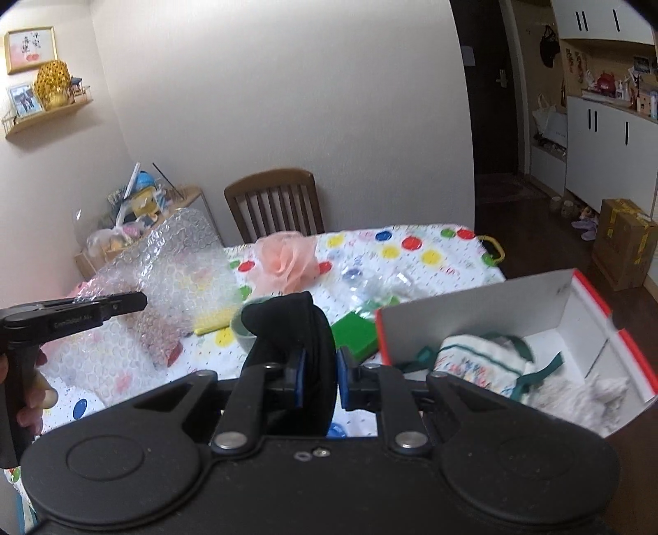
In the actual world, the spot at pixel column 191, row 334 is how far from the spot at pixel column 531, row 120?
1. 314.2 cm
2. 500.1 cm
1

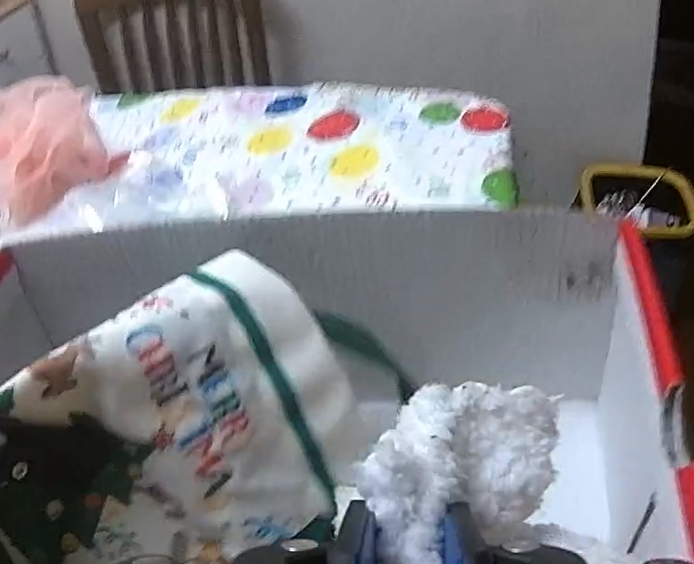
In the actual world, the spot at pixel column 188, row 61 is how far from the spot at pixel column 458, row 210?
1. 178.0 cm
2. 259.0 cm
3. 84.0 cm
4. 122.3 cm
4

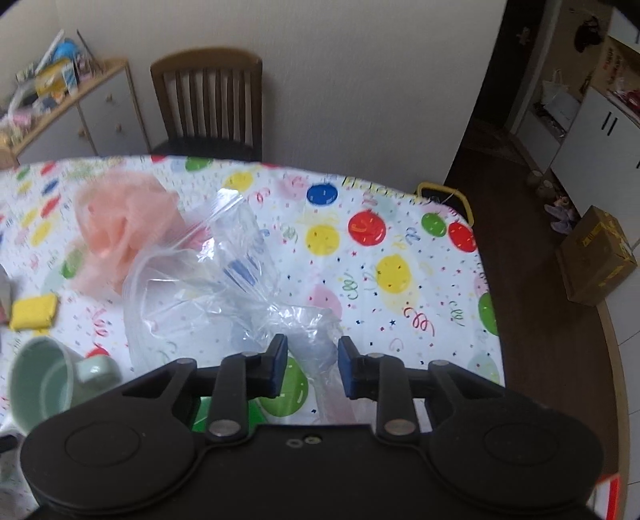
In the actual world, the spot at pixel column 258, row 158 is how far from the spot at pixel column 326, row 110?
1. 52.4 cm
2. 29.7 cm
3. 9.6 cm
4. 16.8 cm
2

